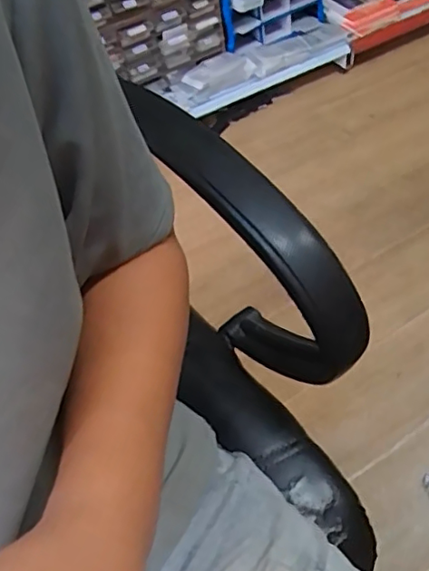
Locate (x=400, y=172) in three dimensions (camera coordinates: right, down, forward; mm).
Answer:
(489, -297, 1451)

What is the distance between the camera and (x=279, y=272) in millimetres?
463

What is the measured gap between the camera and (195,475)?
0.431 meters

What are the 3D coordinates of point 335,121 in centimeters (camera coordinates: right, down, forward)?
(35.0, -47.4, 161.0)

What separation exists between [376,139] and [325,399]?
2.538ft

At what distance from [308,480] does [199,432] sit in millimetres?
124

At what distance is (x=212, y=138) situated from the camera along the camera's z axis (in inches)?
20.08

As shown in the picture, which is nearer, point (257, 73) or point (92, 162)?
point (92, 162)

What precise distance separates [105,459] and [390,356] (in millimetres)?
995

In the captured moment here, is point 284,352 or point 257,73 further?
point 257,73

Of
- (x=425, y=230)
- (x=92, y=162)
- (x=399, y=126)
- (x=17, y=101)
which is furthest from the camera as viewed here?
(x=399, y=126)

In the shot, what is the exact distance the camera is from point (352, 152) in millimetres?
1489

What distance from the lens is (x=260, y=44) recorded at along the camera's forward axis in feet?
5.318

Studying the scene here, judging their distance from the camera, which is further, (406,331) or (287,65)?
(287,65)

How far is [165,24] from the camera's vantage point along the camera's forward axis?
1.502 m

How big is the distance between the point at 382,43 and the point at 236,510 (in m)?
1.686

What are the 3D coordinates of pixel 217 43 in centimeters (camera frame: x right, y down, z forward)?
(0.9, -68.7, 160.2)

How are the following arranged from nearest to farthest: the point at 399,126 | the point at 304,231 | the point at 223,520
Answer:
the point at 223,520 < the point at 304,231 < the point at 399,126

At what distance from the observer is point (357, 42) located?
1713 millimetres

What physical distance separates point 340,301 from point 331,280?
0.019 meters

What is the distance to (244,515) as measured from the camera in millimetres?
411

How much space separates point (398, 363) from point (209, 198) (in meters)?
0.812

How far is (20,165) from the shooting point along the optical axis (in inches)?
9.25
